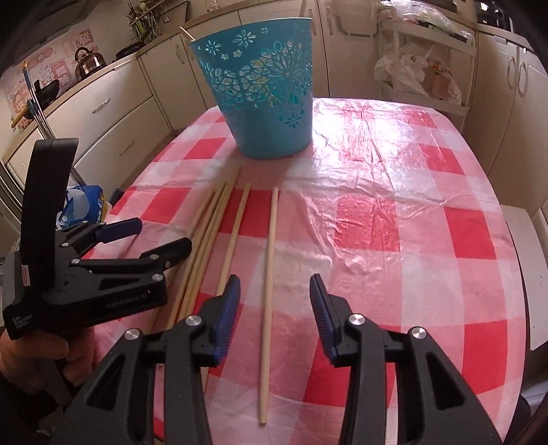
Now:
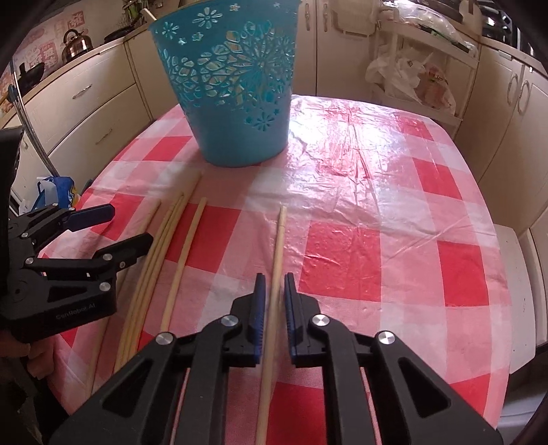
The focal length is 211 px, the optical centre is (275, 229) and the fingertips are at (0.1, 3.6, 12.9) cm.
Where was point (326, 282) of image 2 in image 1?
[356, 239]
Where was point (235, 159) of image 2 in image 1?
[270, 152]
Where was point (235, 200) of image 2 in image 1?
[275, 184]
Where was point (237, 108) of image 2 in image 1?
[271, 109]
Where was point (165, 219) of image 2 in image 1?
[214, 203]
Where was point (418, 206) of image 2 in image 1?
[425, 181]
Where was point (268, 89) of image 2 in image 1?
[295, 93]
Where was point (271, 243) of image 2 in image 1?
[309, 212]
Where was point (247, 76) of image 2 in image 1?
[279, 84]
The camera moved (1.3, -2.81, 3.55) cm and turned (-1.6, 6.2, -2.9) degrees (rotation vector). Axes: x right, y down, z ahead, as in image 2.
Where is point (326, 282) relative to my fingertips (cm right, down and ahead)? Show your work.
Match in image 1: (356, 239)
Lens distortion: small
Without the rotation = (356, 239) rotated by (1.6, -6.2, 2.9) degrees = (330, 236)
Parallax in y = 236 - 282 = -46 px
Pixels from centre = 236 - 229 = 7 px
Depth = (focal length × move down - pixels from centre × move ahead) / parallax = (211 × (-2.81) - 7 × 3.55) / (-46) = (-592.91 - 24.85) / (-46) = -617.76 / (-46) = 13.4 cm
Right of the camera ≈ 3.4 cm
Down from the camera ≈ 3.6 cm
From the fingertips = (right, down, depth) - fingertips = (3.4, 3.6, 13.4) - (0.1, 3.6, 12.9) = (3.3, 0.0, 0.5) cm
Between the fingers? maybe
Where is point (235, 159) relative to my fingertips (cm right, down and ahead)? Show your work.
Match in image 1: (270, 152)
Lens distortion: too large to triangulate
Depth by eye ≈ 19.2 cm
Right of the camera ≈ -3.9 cm
Down from the camera ≈ -6.7 cm
From the fingertips = (right, down, depth) - fingertips = (-3.9, -6.7, 19.2) - (0.1, 3.6, 12.9) = (-4.0, -10.3, 6.3) cm
Between the fingers? no
